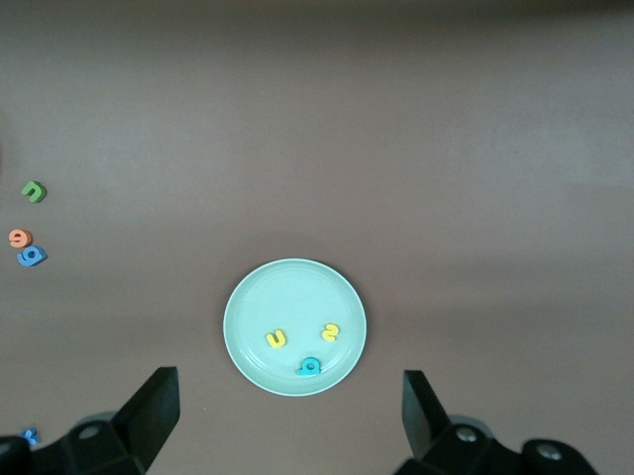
Estimate how far from the lens the spot at pixel <592, 117> is. (Unit: centimeters)
Answer:
Roughly 51.5 cm.
Let me know the depth of the spot at pixel <329, 402>. (Unit: centimeters)
Answer:
Maybe 56.4 cm.
Straight-line distance, the spot at pixel <340, 20> to the spot at pixel <119, 197>, in centimeters?
Answer:
approx 38.7 cm
Work out how far the spot at pixel <169, 17> is from the camera's viewpoint. (Unit: centimeters)
Answer:
50.8 cm from the camera.
So how far is the spot at pixel <329, 402> from the spot at pixel <169, 17>, in centimeters?
Answer:
About 58.2 cm apart.
